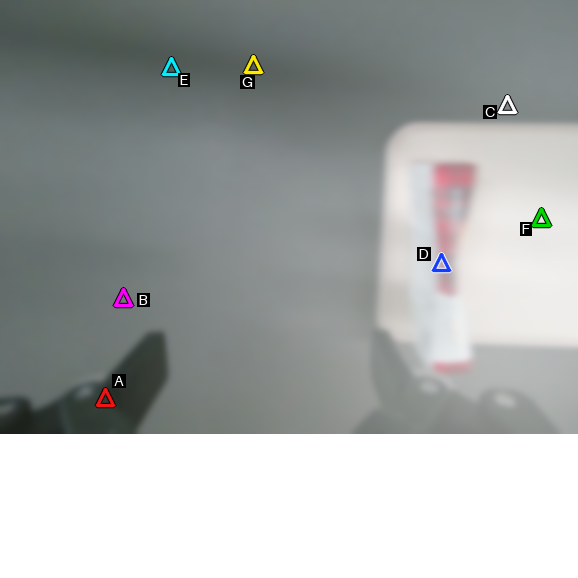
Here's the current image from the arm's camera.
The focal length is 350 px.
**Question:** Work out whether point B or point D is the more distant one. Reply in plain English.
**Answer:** The more distant is point B.

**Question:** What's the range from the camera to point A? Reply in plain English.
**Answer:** It's about 10cm away.

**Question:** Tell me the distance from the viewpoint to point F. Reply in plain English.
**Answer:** 41cm or so.

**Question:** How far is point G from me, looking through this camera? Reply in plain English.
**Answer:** Roughly 41cm.

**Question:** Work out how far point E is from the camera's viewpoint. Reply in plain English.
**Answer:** It's roughly 41cm from the lens.

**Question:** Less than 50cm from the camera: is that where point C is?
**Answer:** Yes.

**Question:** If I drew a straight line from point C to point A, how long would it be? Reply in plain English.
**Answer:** They're about 46cm apart.

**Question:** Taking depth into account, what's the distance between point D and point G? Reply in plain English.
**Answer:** Estimated: 30cm.

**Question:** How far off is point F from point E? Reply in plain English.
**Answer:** Around 47cm, point to point.

